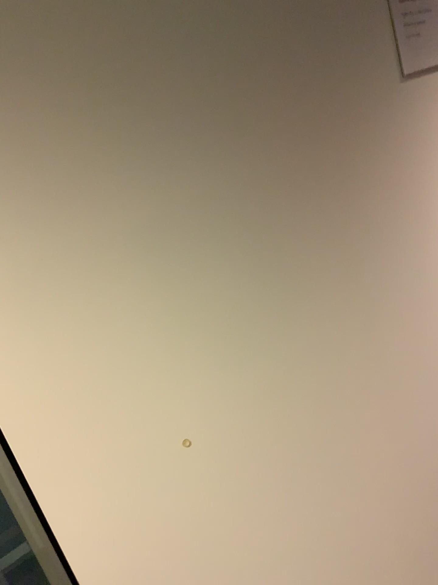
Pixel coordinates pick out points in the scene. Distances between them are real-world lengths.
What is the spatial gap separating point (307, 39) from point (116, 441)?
774 millimetres

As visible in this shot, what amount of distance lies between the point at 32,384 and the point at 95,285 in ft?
0.51

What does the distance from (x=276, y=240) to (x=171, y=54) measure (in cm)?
35

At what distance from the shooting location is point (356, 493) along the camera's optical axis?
1038mm

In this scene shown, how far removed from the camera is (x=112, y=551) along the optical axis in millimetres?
714

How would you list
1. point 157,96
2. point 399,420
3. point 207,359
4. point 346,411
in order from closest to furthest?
point 157,96 < point 207,359 < point 346,411 < point 399,420

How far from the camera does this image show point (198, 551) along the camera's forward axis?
0.81m

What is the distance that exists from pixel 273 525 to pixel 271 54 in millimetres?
849

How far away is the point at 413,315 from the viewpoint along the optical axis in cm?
113

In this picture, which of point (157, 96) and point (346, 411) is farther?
point (346, 411)

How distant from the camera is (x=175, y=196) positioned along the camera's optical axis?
750 mm

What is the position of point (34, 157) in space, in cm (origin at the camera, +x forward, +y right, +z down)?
(63, -24, -17)

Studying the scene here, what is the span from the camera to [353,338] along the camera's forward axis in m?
1.01

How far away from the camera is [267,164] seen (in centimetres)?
85

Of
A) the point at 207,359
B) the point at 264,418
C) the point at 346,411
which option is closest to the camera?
the point at 207,359

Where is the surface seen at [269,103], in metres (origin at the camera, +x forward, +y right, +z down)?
(0.85, 0.09, -0.32)

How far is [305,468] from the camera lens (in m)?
0.94

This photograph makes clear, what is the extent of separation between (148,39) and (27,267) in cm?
38

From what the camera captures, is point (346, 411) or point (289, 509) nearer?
point (289, 509)

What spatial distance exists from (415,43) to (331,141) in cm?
36

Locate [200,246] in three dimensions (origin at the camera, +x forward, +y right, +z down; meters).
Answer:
(0.78, -0.03, -0.06)

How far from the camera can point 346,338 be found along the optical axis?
1.00 metres

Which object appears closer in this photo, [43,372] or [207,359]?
[43,372]
